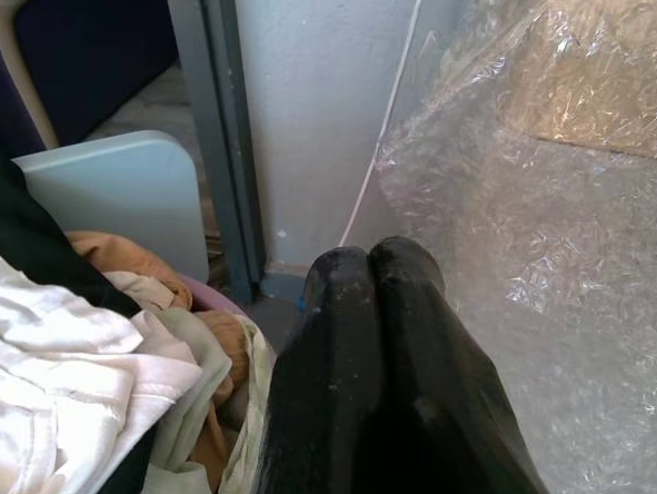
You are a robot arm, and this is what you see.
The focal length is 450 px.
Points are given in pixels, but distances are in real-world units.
**If I drew a straight line from the point at (300,56) to the point at (126,216), how long would it be? Reply in plain English.**
From the point at (300,56) to the point at (126,216) it is 44.2cm.

**Give the 3D distance separating the point at (163,366) and the point at (382,162). Reply in plain English.**
The Euclidean distance from the point at (163,366) to the point at (382,162) measures 13.5cm.

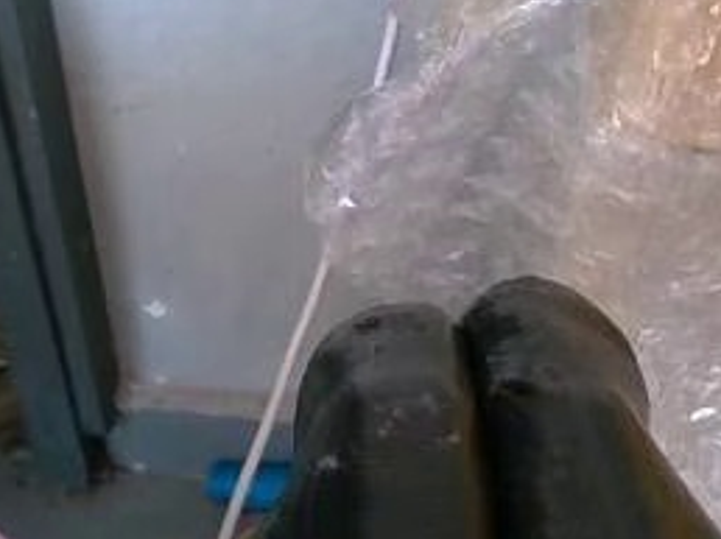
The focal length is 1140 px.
**If I drew a straight line from the point at (85,294) to the point at (468,487), how long would it be? Reply in plain English.**
From the point at (85,294) to the point at (468,487) it is 88.8cm.

**Give the 3D distance separating the point at (658,303) and the point at (490,4). Reply in plain English.**
The Euclidean distance from the point at (658,303) to the point at (490,4) measures 5.1cm.

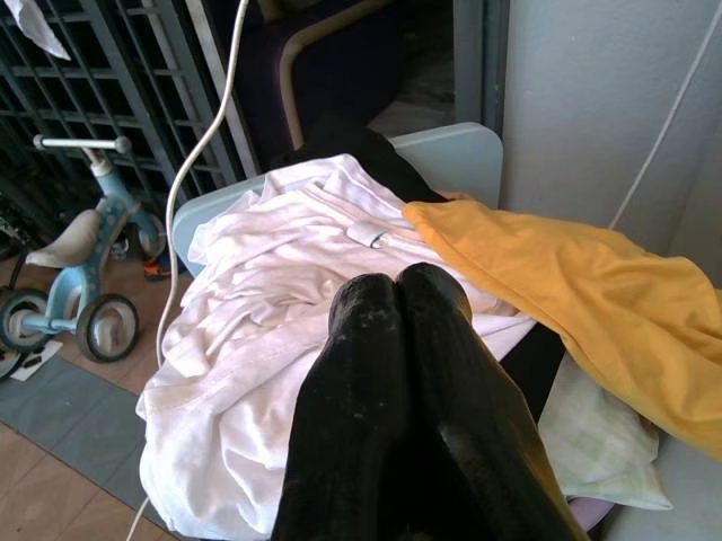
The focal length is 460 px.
**If I drew a straight line from the point at (366,205) to the point at (38,377), how long would it be? Reply in plain English.**
From the point at (366,205) to the point at (38,377) it is 119.4cm.

**Give the 3D distance separating the point at (282,384) and the point at (670,47). Reply in plain English.**
The Euclidean distance from the point at (282,384) to the point at (670,47) measures 79.7cm.

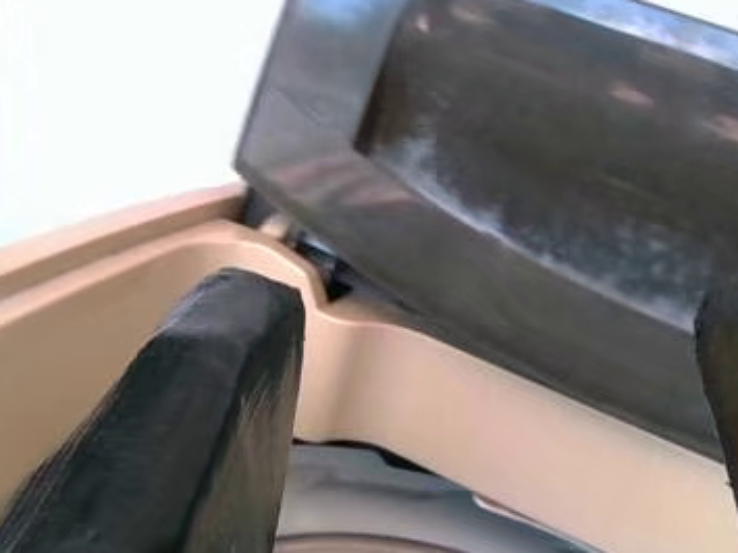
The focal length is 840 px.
**If I drew a straight line from the point at (447,227) to the point at (314,11), how long would it be? Reply in plain English.**
From the point at (447,227) to the point at (314,11) it is 12.9cm.

**Give the 3D distance separating the point at (283,67) and the point at (477,211). Reply in plain English.**
The Euclidean distance from the point at (283,67) to the point at (477,211) measures 12.2cm.

